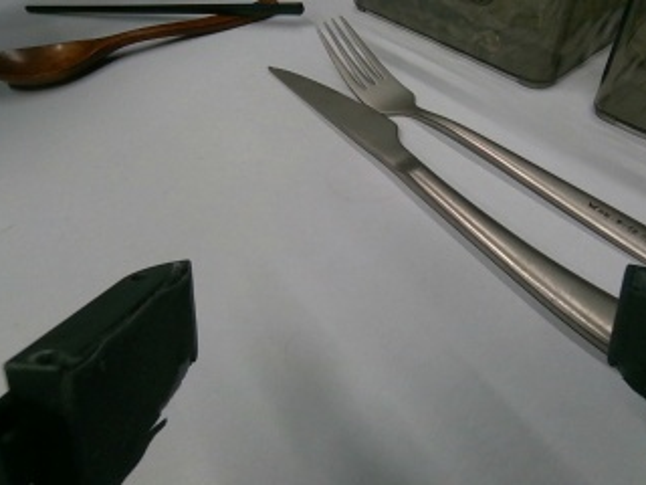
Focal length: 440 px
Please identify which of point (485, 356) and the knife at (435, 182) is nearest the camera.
point (485, 356)
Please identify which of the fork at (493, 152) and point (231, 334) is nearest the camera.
point (231, 334)
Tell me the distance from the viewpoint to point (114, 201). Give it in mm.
205 mm
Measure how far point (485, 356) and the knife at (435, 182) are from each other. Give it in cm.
7.4 cm
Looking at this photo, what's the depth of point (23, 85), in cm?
29.1 cm
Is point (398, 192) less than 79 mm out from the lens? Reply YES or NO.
NO
